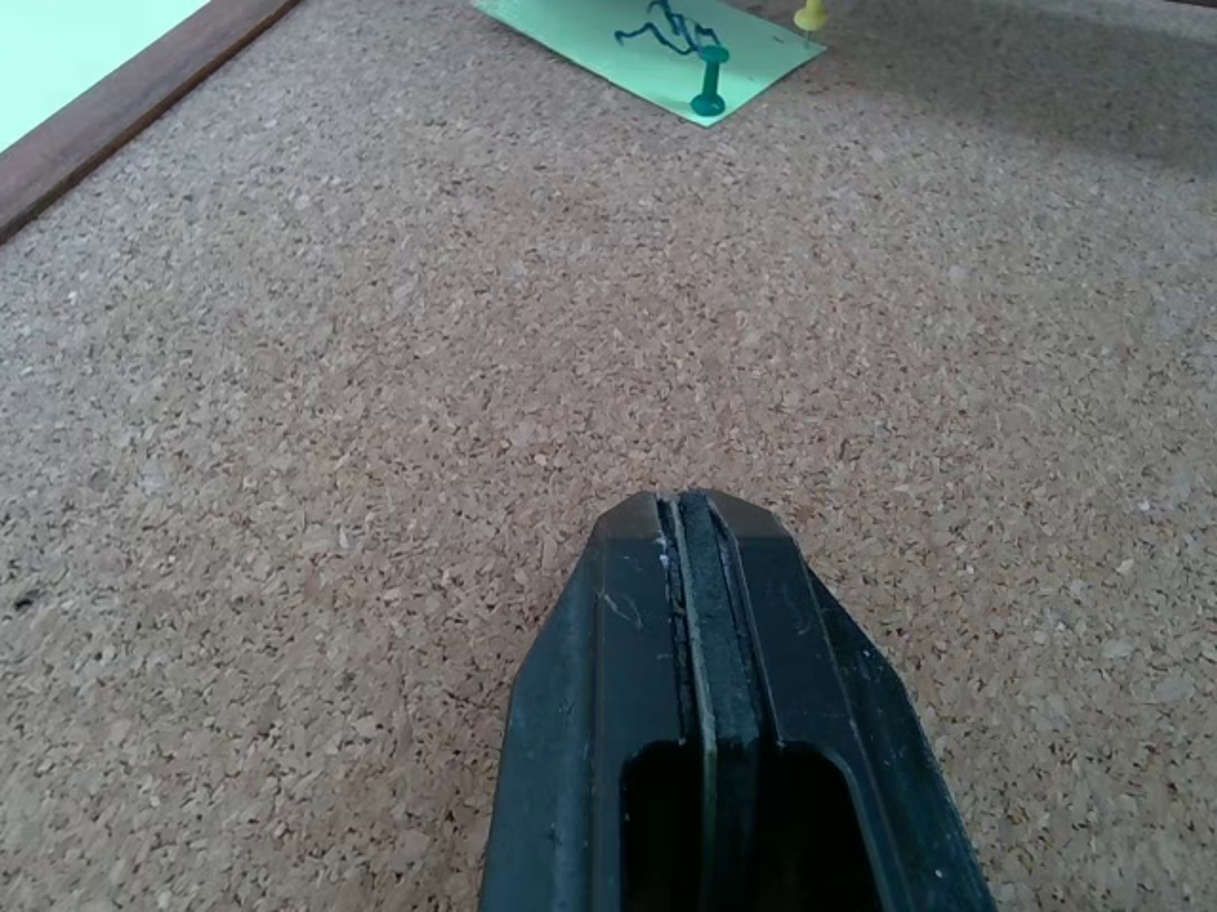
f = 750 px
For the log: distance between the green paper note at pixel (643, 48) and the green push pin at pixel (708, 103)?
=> 1.1 inches
